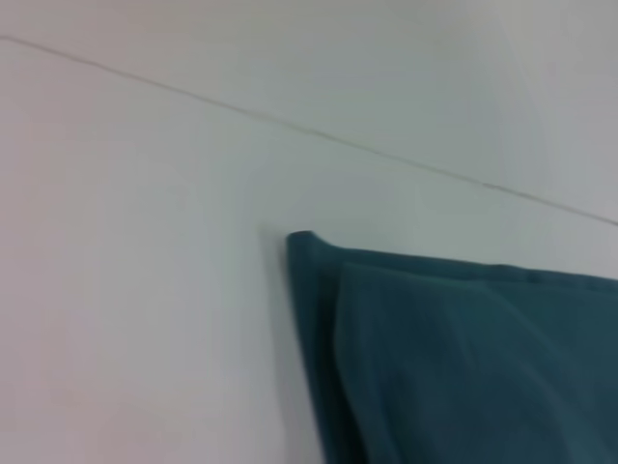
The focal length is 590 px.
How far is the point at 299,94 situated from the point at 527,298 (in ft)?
0.628

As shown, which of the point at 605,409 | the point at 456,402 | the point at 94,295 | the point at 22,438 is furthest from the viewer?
the point at 605,409

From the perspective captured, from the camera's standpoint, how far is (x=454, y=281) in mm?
336

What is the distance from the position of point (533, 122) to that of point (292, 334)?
362 millimetres

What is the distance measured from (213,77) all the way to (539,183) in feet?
0.882

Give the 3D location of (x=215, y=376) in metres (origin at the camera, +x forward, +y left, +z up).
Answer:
(0.239, 0.035, -0.057)

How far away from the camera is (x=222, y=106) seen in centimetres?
33.6

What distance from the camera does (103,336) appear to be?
0.743 ft

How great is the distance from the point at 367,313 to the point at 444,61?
0.305m

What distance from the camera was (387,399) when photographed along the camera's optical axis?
10.48 inches

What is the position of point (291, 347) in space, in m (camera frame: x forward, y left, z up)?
(0.263, 0.005, -0.050)

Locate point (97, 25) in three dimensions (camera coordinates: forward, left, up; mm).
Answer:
(325, 112, 115)

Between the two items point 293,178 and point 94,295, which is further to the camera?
point 293,178

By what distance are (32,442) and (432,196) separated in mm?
272

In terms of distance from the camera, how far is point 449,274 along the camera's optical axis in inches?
13.44

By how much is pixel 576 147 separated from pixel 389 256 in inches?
11.95

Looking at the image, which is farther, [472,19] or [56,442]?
[472,19]

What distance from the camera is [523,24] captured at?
0.666m

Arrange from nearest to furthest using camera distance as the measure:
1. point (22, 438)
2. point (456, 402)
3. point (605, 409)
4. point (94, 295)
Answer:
1. point (22, 438)
2. point (94, 295)
3. point (456, 402)
4. point (605, 409)

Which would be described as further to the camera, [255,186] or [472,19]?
[472,19]

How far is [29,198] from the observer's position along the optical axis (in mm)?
245

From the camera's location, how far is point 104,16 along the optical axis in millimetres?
331

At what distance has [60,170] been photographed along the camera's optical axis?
0.260m
